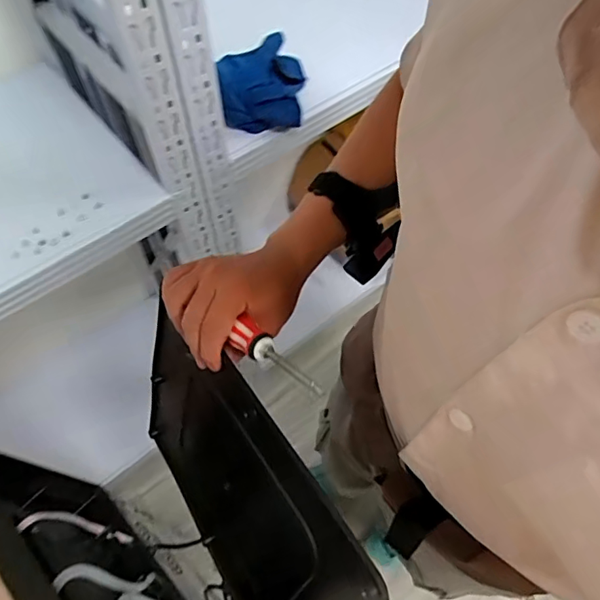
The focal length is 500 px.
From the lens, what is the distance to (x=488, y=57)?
0.799ft

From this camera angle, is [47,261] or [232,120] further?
[232,120]

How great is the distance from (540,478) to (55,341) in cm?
158.6

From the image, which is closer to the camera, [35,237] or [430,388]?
[430,388]

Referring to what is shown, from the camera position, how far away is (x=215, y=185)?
773mm

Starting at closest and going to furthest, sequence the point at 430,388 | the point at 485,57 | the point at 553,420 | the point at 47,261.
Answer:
the point at 553,420
the point at 485,57
the point at 430,388
the point at 47,261

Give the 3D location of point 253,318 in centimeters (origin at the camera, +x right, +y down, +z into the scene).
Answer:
(-3.9, 1.5, 42.8)

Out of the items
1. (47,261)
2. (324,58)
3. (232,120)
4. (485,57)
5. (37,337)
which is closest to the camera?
(485,57)

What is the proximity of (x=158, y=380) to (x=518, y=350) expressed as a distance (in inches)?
17.35

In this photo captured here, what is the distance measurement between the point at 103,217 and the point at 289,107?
322mm

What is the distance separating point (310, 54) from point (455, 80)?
1.051 meters

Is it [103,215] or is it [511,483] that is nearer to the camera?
[511,483]

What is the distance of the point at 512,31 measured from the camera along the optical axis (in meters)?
0.234

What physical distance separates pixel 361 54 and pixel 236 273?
1.101m

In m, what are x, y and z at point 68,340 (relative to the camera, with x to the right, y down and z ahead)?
(-0.736, 0.130, 1.599)

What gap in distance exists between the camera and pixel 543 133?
21.3cm

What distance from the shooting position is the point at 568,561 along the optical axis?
0.881 ft

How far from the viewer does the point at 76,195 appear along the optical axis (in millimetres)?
719

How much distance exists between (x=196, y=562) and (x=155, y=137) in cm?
75.1

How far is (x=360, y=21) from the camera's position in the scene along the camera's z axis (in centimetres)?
122.9

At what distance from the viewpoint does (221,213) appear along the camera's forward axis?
831 mm

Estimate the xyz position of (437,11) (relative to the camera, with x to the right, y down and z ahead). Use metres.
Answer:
(0.076, -0.158, 0.276)

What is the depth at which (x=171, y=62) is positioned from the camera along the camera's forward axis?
574 mm
